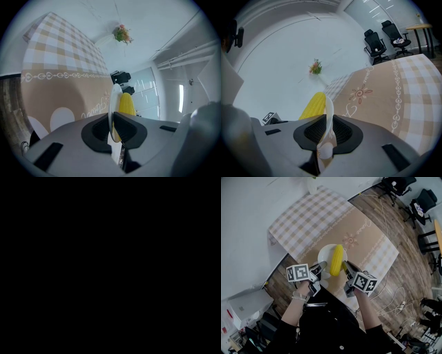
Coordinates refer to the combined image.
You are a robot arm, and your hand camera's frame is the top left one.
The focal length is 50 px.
**Please report the distance between the lens and point <80, 102>. No need to be exact. Say it as you would aloud.**
Six inches.

**Could you estimate how far point <147, 97> is from the camera? No need to be exact. Say it as you would aloud.**
Ninety-eight inches.

**Could you estimate how far point <101, 105> is from the camera? No need to be exact. Say it as you would aloud.**
Ten inches.

**Camera distance of point <141, 62>? No need to be exact. Say it as you would aloud.**
Eighty inches.

